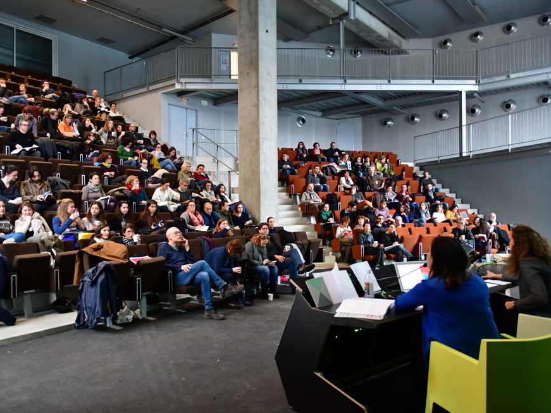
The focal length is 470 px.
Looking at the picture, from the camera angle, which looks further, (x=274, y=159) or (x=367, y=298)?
(x=274, y=159)

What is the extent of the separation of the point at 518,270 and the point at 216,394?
2.06 meters

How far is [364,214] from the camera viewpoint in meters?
9.99

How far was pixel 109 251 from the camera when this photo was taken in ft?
15.9

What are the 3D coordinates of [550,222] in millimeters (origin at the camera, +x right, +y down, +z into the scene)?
(6975, 418, 12004)

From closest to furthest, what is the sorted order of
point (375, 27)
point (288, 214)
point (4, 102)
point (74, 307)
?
1. point (74, 307)
2. point (4, 102)
3. point (288, 214)
4. point (375, 27)

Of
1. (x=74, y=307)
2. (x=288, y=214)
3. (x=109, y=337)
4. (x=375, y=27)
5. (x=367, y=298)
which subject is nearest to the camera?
(x=367, y=298)

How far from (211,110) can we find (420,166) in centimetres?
718

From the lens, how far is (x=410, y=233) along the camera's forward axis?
10061 mm

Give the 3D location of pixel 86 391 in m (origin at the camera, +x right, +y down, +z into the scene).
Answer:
(-1.17, 1.15, 2.87)

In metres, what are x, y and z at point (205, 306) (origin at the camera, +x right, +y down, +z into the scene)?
(-0.73, 1.05, 4.90)

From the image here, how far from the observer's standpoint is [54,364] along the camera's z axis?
3.38 metres

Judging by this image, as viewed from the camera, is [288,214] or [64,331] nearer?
[64,331]

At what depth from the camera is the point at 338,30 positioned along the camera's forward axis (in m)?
15.7

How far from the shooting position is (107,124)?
32.9 ft

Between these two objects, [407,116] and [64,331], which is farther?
[407,116]

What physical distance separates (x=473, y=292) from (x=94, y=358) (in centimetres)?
275

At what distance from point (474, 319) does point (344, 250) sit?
6879 millimetres

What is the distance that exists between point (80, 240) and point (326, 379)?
3904mm

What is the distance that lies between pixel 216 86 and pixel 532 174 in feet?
28.5

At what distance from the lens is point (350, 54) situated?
52.0 feet

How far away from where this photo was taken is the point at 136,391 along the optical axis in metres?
2.87

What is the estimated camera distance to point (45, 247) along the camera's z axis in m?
5.17
